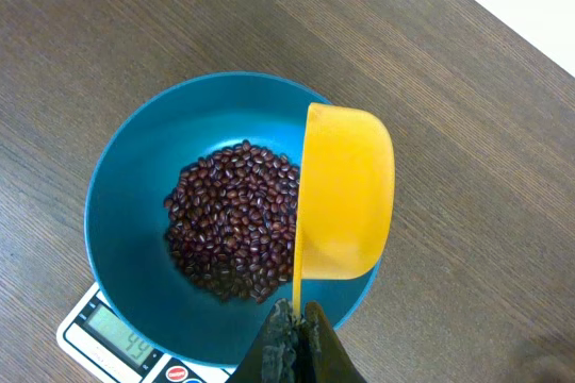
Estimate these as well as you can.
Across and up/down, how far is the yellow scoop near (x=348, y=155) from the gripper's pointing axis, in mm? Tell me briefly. Move 14 millimetres to the right and 38 millimetres up.
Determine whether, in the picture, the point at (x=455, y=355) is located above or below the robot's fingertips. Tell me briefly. In the picture, the point at (x=455, y=355) is below the robot's fingertips.
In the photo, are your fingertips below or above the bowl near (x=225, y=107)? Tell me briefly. In the photo, the fingertips are below the bowl near (x=225, y=107).
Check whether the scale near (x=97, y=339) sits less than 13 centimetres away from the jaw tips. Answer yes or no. No
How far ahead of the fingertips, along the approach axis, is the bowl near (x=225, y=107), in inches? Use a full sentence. The axial distance from the jaws to the bowl near (x=225, y=107) is 6.5 inches.
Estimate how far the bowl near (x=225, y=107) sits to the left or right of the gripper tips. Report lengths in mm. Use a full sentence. With respect to the gripper tips, the lateral displacement of the bowl near (x=225, y=107) is 53 millimetres to the left.
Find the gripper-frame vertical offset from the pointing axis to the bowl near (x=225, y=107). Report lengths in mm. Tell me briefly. Move the gripper 25 millimetres up.
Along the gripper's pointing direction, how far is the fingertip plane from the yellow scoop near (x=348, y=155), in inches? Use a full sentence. Projected onto the approach axis, the distance from the fingertips to the yellow scoop near (x=348, y=155) comes to 1.0 inches.
